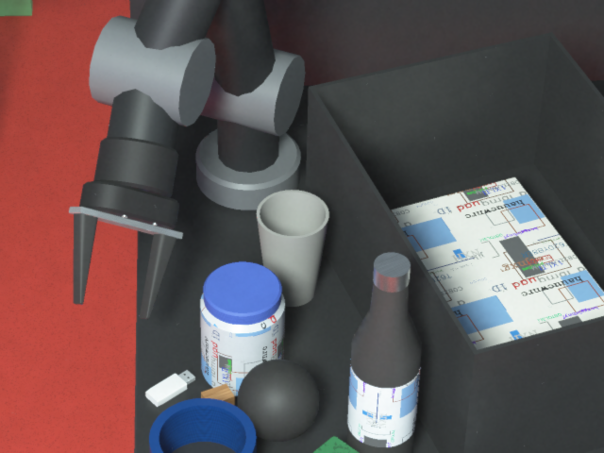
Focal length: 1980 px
> How far away does the cup near [293, 242] sit from the point where this was shot?
[A] 13.2 feet
[B] 2.8 feet
[C] 28.8 feet
[D] 6.1 feet
[D] 6.1 feet
> How far off is the bottle near [385, 365] from whoever took this picture?
[A] 3.1 feet
[B] 5.5 feet
[B] 5.5 feet
> Could you figure out which of point [58, 112] and the USB stick near [169, 388] is farther away?
[A] the USB stick near [169, 388]
[B] point [58, 112]
[B] point [58, 112]
> Depth reading at the ball near [278, 399]?
[A] 5.7 feet
[B] 12.3 feet
[A] 5.7 feet
> How far off is point [548, 104] from whoever took this picture?
[A] 3.8 feet
[B] 6.6 feet
[C] 11.3 feet
[D] 19.5 feet
[B] 6.6 feet
> How far from the camera would you say point [378, 334] is?
[A] 5.4 feet
[B] 2.5 feet
[A] 5.4 feet
> how far the cup near [293, 242] from the USB stick near [169, 388]
[A] 1.0 feet
[B] 0.3 feet
[C] 0.2 feet
[D] 0.6 feet
[D] 0.6 feet
> How far from the camera would you say point [591, 110] is?
[A] 6.3 feet
[B] 59.0 feet
[C] 13.3 feet
[D] 28.0 feet
[A] 6.3 feet
